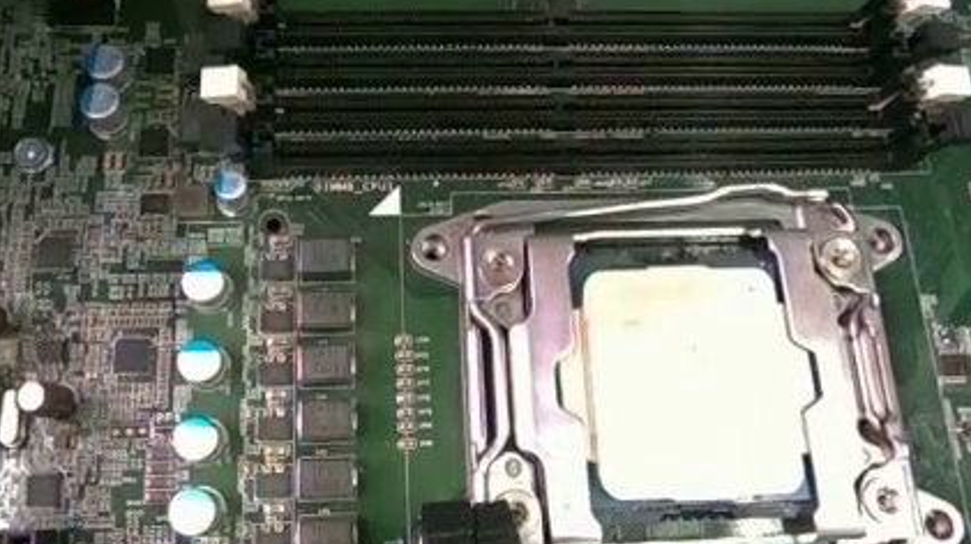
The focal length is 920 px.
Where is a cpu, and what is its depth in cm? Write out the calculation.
Location: (693, 383)
Opposite edges: (565, 390), (813, 376)
Size in the image = √((813 − 565)² + (390 − 376)²) = 248 px
True size ≈ 4.8 cm
Distance from the camera = focal length × true size / size in the image = 920 × 4.8 / 248 = 17.8 cm
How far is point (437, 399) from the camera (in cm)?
17.5
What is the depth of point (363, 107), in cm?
19.2
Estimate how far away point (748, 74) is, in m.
0.199
